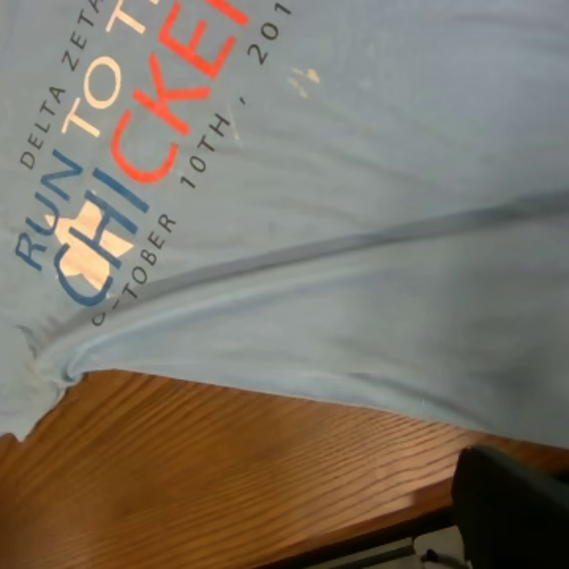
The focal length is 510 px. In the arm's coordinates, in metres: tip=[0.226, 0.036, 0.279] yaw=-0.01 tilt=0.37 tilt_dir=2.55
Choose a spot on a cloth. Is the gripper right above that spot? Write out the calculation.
Cloth: at (356, 203)
Going straight down, the gripper lands at: (344, 244)
Offset right in the picture ≈ 0.006 m
Offset up in the picture ≈ 0.029 m
Picture right, in the arm's axes = (cos(yaw), sin(yaw)) = (cos(-0.01), sin(-0.01)) = (1.000, -0.010)
Picture up, in the arm's axes = (-sin(yaw), cos(yaw)) = (0.010, 1.000)
Move = offset right · picture right + offset up · picture up = 0.006 · (1.000, -0.010) + 0.029 · (0.010, 1.000) = (0.006, 0.029) m
New position = tip + move = (0.226, 0.036) + (0.006, 0.029) = (0.232, 0.065) m
Length of the move = √(0.006² + 0.029²) = 0.030 m
Lined up (within 0.02 m)? 0.030 ≥ 0.02, so no
